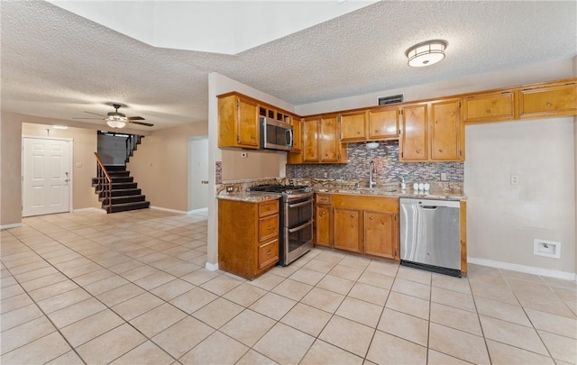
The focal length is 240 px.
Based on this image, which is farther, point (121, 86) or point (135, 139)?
point (135, 139)

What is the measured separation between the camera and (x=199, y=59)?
269cm

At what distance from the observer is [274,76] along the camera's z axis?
3.16 meters

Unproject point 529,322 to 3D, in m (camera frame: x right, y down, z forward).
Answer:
(1.96, 1.14, 1.93)

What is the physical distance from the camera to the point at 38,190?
6.36 m

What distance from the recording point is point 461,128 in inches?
117

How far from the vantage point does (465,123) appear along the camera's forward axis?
298 centimetres

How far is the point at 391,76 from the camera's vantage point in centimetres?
319

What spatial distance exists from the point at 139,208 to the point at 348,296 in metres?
7.29

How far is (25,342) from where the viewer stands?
1726 mm

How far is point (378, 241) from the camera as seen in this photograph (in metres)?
3.20

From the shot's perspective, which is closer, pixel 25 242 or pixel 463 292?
pixel 463 292

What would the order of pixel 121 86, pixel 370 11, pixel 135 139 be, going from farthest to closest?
pixel 135 139 → pixel 121 86 → pixel 370 11

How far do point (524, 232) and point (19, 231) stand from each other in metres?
8.57

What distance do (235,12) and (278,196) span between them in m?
2.08

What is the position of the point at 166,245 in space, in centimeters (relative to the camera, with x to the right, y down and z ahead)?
(-203, 105, 394)

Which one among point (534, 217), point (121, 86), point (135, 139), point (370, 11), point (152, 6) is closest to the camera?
point (370, 11)

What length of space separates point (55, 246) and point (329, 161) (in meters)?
4.70

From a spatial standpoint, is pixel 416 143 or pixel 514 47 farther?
pixel 416 143

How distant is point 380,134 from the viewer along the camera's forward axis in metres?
3.48

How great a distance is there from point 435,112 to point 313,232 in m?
2.37

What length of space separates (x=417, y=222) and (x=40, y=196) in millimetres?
9011

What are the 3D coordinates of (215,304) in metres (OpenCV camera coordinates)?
(-0.68, 1.14, 2.23)
